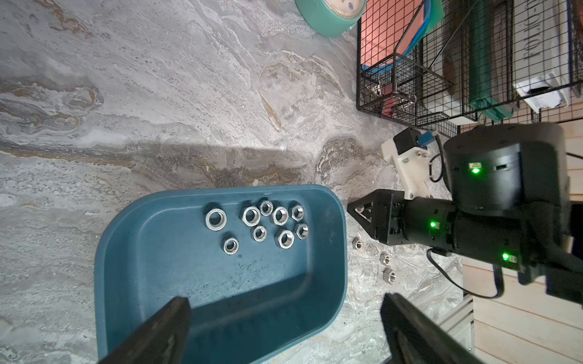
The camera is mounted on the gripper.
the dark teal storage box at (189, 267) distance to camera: 0.23 m
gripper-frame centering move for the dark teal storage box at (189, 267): 0.11 m to the left, 0.09 m down
